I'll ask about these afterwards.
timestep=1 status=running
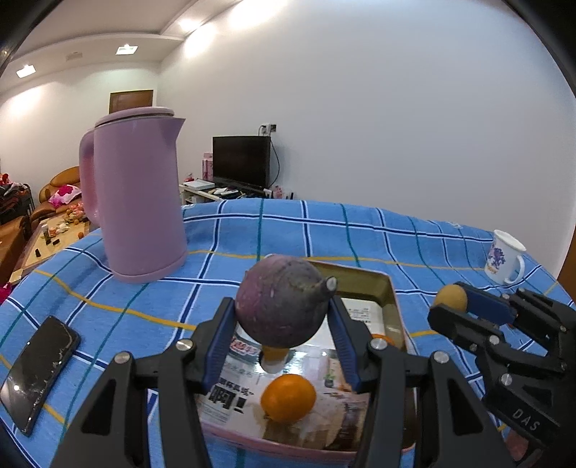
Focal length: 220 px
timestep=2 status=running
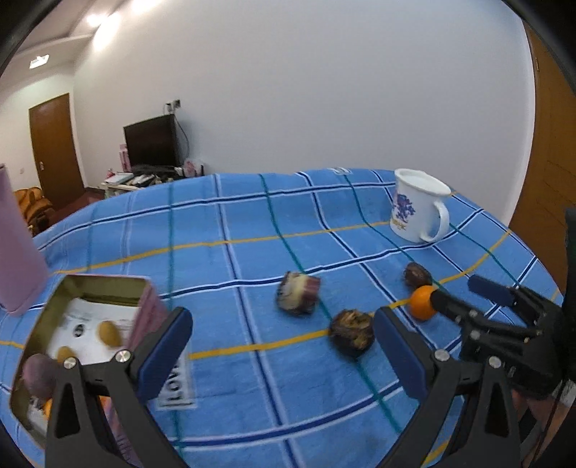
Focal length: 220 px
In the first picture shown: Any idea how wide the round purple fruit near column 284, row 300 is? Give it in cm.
The estimated width of the round purple fruit near column 284, row 300 is 4 cm.

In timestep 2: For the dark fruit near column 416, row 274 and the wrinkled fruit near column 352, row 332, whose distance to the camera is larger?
Out of the dark fruit near column 416, row 274 and the wrinkled fruit near column 352, row 332, the one further from the camera is the dark fruit.

